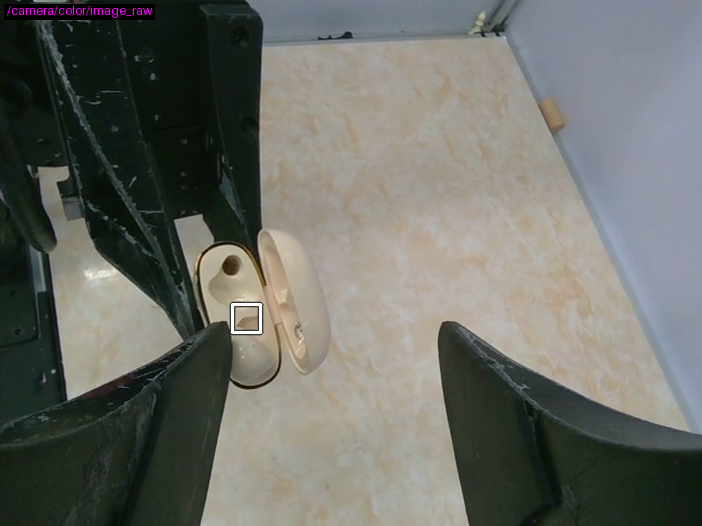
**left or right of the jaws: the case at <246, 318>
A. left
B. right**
A.

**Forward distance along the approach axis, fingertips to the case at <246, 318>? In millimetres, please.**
14 mm

